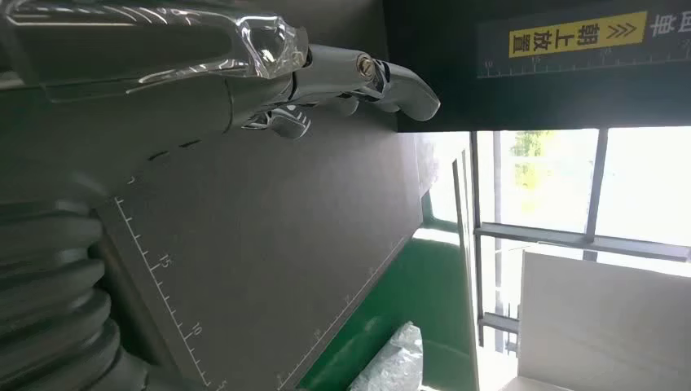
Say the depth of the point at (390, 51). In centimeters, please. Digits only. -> 39.6
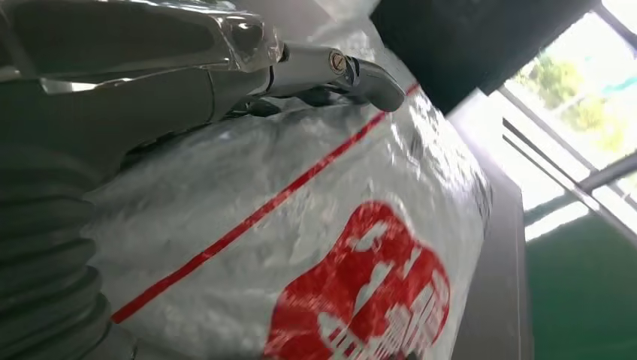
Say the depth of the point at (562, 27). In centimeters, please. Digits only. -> 30.5
